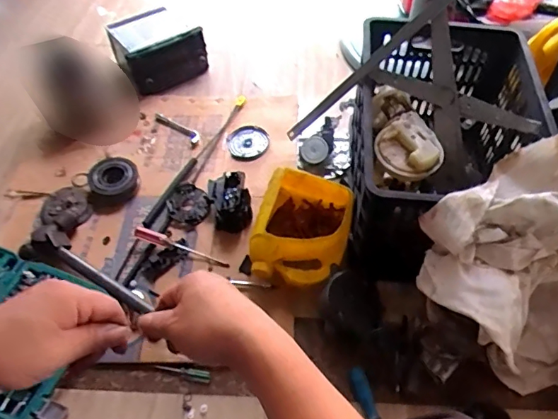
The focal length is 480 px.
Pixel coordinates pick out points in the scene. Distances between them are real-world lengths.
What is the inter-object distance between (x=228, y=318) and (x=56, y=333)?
12.3 cm

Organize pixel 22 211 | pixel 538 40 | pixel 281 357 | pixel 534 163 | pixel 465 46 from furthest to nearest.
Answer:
pixel 538 40 → pixel 465 46 → pixel 22 211 → pixel 534 163 → pixel 281 357

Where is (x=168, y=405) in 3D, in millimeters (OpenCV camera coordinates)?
(-183, 327, 818)

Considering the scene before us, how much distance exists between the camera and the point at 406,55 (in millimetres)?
1130

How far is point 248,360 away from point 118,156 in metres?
0.789

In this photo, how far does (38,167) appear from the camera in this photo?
103.9 centimetres

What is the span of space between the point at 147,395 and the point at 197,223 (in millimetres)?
340

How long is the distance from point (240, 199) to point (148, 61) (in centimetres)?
41.9

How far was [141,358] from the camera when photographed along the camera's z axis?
2.802ft

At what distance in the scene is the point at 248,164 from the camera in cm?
111.1

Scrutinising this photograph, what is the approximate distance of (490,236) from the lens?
0.751 meters

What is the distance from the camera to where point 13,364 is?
346 millimetres

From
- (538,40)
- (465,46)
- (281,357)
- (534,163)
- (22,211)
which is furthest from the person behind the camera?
(538,40)

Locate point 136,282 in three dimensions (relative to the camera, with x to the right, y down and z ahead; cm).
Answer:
(-26.7, 13.8, 92.9)

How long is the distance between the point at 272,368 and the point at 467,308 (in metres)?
0.463

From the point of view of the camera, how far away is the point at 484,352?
82.4cm

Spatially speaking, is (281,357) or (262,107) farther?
(262,107)

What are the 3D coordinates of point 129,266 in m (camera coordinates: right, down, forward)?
(-0.283, 0.108, 0.939)

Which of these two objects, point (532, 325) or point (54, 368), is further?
point (532, 325)

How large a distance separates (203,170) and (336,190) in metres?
0.303

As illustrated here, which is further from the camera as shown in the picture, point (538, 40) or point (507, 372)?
point (538, 40)

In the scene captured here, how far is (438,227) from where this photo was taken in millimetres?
748

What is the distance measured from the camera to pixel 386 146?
0.866 metres
